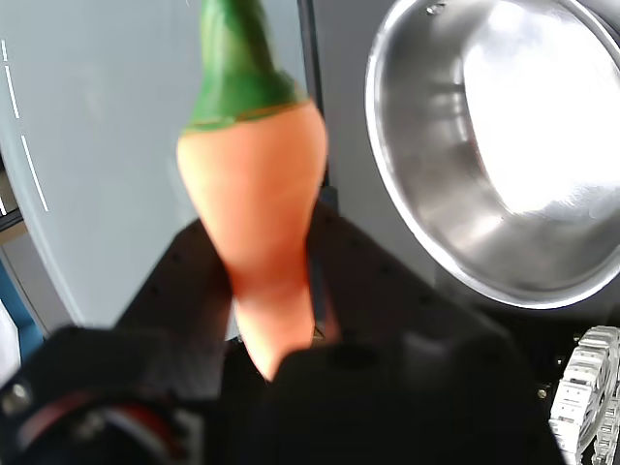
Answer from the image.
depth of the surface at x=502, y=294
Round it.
Maybe 25 cm.
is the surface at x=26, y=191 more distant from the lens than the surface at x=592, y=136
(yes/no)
yes
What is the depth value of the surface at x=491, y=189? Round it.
32 cm or so.
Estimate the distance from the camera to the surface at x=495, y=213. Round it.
I'd say 32 cm.
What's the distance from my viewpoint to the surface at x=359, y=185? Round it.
Somewhere near 51 cm.
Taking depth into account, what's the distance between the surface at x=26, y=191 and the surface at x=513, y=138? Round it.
~47 cm
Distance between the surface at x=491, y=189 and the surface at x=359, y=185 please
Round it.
Roughly 21 cm in a straight line.
